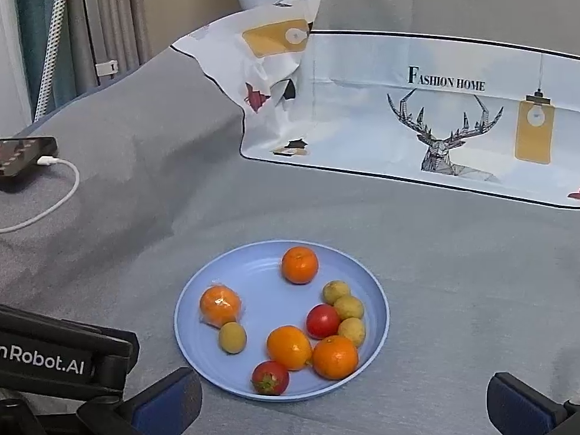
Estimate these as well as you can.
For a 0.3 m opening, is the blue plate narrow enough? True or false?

true

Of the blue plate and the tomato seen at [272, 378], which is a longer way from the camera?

From the camera's viewpoint, the farther of the blue plate and the tomato seen at [272, 378] is the blue plate.

